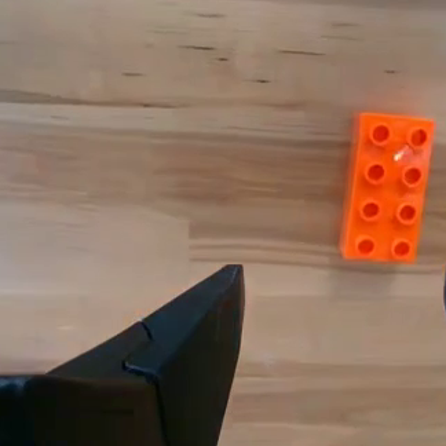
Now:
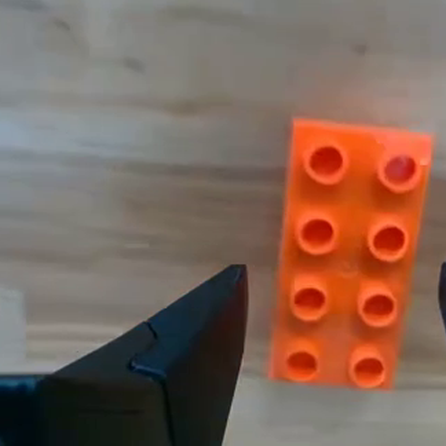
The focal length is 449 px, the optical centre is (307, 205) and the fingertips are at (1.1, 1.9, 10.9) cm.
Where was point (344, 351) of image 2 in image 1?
[389, 239]
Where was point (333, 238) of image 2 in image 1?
[384, 175]
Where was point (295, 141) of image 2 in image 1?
[362, 122]
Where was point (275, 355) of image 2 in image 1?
[351, 242]
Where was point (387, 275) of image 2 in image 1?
[412, 195]
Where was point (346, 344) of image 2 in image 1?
[389, 235]
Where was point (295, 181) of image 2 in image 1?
[363, 144]
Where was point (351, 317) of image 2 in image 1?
[393, 218]
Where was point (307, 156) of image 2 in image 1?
[371, 130]
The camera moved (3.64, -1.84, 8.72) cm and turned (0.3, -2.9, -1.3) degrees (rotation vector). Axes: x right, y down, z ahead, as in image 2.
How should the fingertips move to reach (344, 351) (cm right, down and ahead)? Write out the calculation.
Same point in image 1: (389, 239)
Lens distortion: small
Corrected for the turn = (389, 239) rotated by (-0.3, 2.9, 1.3) degrees = (412, 244)
Shift in y = 244 − 351 = -107 px
Pixels from centre = 244 − 205 = 39 px
Depth = (focal length × move down − pixels from centre × move ahead) ÷ shift = (449 × (-1.84) − 39 × 8.72) ÷ (-107) = (-826.16 − 340.08) ÷ (-107) = -1166.24 ÷ (-107) = 10.9 cm
Right of the camera = (x − centre x) × depth ÷ focal length = (344 − 307) × 10.9 ÷ 449 = 0.9 cm
Down from the camera = (y − centre y) × depth ÷ focal length = (351 − 205) × 10.9 ÷ 449 = 3.5 cm
From the fingertips = (right, down, depth) − fingertips = (0.9, 3.5, 10.9) − (1.1, 1.9, 10.9) = (-0.2, 1.6, 0.0) cm
Between the fingers? maybe
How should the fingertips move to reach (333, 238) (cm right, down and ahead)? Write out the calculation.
Same point in image 1: (384, 175)
Lens distortion: small
Corrected for the turn = (384, 175) rotated by (-0.3, 2.9, 1.3) degrees = (408, 179)
Shift in x = 408 − 333 = 75 px
Pixels from centre = 408 − 307 = 101 px
Depth = (focal length × move right − pixels from centre × move ahead) ÷ shift = (449 × 3.64 − 101 × 8.72) ÷ 75 = (1634.36 − 880.72) ÷ 75 = 753.64 ÷ 75 = 10.0 cm
Right of the camera = (x − centre x) × depth ÷ focal length = (333 − 307) × 10.0 ÷ 449 = 0.6 cm
Down from the camera = (y − centre y) × depth ÷ focal length = (238 − 205) × 10.0 ÷ 449 = 0.7 cm
From the fingertips = (right, down, depth) − fingertips = (0.6, 0.7, 10.0) − (1.1, 1.9, 10.9) = (-0.5, -1.2, -0.9) cm
Between the fingers? maybe
